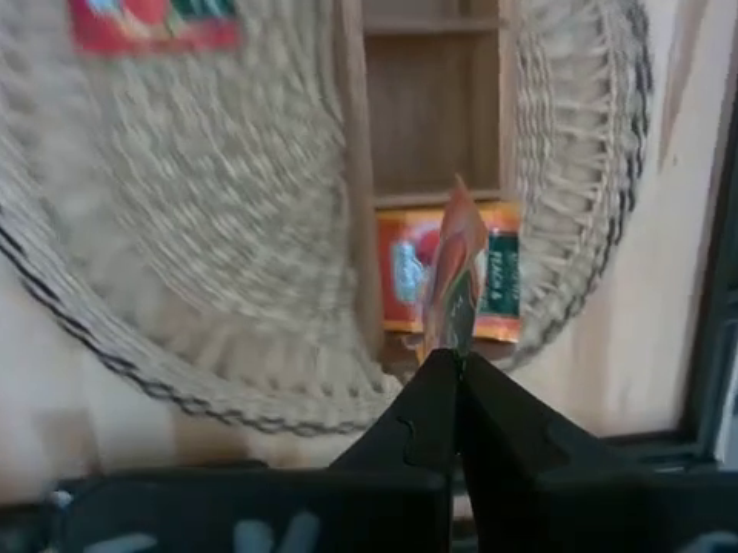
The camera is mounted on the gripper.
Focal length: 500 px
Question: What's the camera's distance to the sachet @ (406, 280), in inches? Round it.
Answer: 10 inches

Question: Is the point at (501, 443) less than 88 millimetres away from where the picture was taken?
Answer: yes

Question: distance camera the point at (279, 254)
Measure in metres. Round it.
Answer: 0.29 metres

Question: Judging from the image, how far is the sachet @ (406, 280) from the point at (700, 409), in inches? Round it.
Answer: 10 inches

